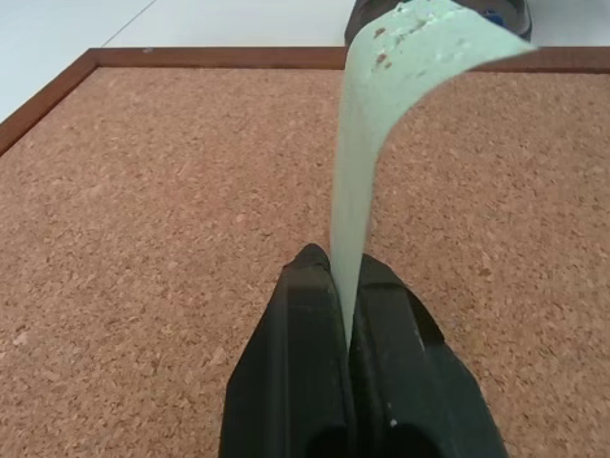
Input: Along the viewing direction, how far away is the spot at pixel (501, 280)?
a: 5.3 cm b: 13.9 cm c: 22.6 cm d: 8.6 cm
Output: b
Input: Checking: how far is the spot at pixel (34, 222) from my camera right now?
a: 31.2 cm b: 6.4 cm c: 10.9 cm d: 18.4 cm
Output: d
Input: Find the distance between the spot at pixel (549, 203) and the camera.
a: 4.9 cm b: 15.7 cm c: 8.8 cm
Output: b
